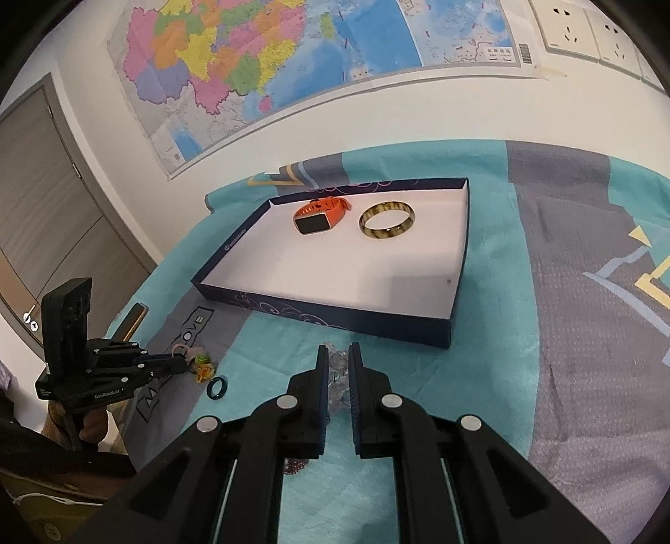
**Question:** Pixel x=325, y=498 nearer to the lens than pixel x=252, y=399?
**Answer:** Yes.

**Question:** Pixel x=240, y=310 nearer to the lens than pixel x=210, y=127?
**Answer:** Yes.

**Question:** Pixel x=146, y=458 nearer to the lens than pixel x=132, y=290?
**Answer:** Yes.

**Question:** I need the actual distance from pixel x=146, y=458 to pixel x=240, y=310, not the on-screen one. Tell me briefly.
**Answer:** Between pixel x=146, y=458 and pixel x=240, y=310, the distance is 200 mm.

